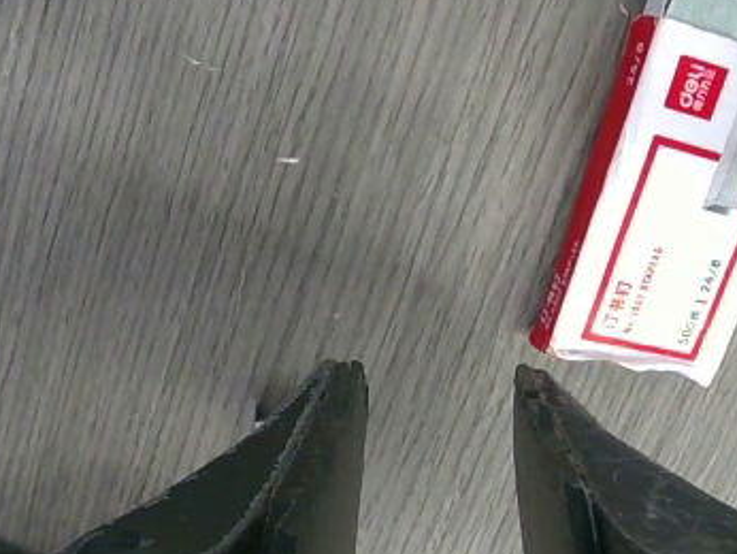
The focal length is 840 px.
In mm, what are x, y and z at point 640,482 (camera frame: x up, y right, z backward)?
(-22, 29, -88)

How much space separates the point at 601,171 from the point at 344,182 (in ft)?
0.16

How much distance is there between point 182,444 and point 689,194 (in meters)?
0.11

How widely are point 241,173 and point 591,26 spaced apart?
0.235ft

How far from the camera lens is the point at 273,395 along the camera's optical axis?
17.5 centimetres

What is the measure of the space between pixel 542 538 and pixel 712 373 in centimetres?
8.5

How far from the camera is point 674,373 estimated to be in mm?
182

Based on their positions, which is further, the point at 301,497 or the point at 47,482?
the point at 47,482

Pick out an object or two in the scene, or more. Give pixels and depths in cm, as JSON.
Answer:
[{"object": "red-and-white staple box", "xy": [676, 246], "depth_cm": 15.9}]

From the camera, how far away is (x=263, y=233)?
0.16 m

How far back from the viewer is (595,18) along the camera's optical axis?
156 millimetres

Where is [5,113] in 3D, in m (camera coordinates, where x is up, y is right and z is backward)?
(0.029, -0.063, -0.153)

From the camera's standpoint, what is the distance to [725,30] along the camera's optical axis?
0.15m

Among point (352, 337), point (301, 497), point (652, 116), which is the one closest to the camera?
point (301, 497)

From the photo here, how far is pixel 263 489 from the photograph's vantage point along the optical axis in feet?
0.30

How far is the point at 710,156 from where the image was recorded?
0.504 feet

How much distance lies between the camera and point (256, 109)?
0.16 meters

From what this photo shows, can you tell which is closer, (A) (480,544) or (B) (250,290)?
(B) (250,290)
